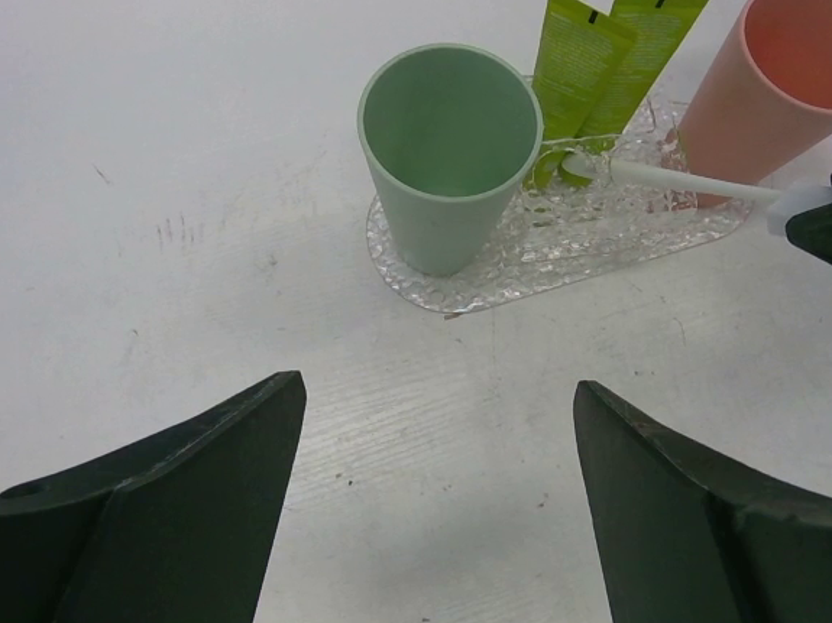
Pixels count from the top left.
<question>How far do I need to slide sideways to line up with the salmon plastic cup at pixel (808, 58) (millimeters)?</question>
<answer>Estimate: 214 millimeters to the right.</answer>
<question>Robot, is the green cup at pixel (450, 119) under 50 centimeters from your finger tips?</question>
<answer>Yes.</answer>
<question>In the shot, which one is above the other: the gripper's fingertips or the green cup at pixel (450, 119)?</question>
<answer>The green cup at pixel (450, 119) appears above the gripper's fingertips in the shot.</answer>
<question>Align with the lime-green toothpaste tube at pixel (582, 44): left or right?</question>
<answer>Right, judging by the image.</answer>
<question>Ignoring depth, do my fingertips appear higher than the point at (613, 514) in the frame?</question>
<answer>Yes.</answer>
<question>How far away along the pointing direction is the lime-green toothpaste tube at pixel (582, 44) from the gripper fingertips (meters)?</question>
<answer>0.200 meters along the approach axis.</answer>
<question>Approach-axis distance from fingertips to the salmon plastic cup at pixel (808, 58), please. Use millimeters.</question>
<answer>About 261 millimeters, forward only.</answer>
